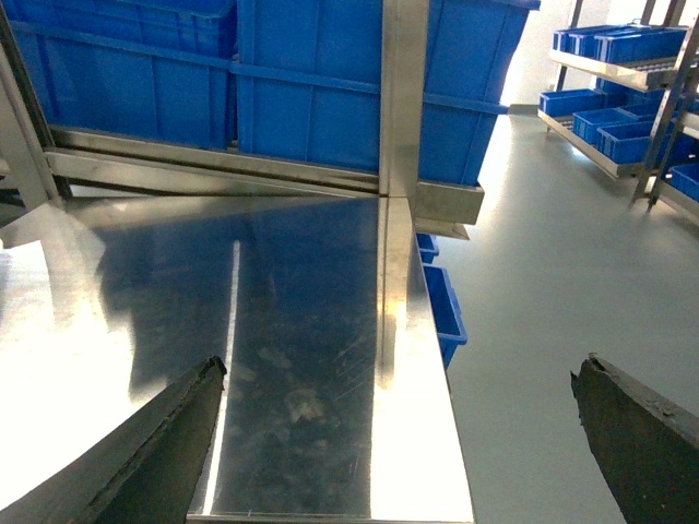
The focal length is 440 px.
larger camera distance pixel (146, 118) or pixel (175, 323): Pixel (146, 118)
larger camera distance pixel (419, 70) or pixel (292, 152): Pixel (292, 152)
larger camera distance pixel (304, 489) or pixel (123, 37): Pixel (123, 37)
point-to-point distance pixel (304, 489)–pixel (146, 118): 790 millimeters
pixel (175, 323) to pixel (269, 505) straight line: 237 millimeters
camera-to-pixel (269, 505) distance: 287 millimeters
range pixel (123, 37) to pixel (292, 152): 351 millimeters
